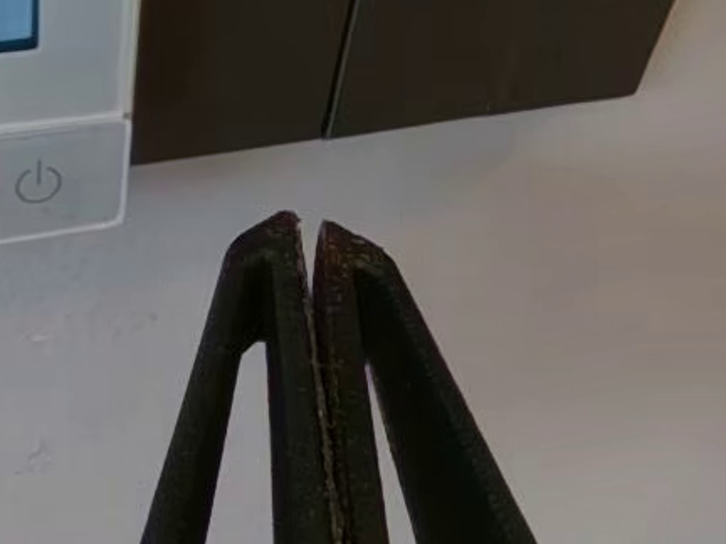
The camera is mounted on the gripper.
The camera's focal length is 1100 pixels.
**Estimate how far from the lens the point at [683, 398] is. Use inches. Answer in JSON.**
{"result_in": 10.6}

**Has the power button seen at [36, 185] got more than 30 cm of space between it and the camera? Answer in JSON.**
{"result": false}

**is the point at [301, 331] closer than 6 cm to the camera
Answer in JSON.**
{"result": false}

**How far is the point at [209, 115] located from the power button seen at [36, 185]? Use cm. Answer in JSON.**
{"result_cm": 2.5}

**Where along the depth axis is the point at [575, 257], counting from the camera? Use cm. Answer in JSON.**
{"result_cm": 21.1}

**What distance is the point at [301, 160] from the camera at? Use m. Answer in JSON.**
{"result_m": 0.161}

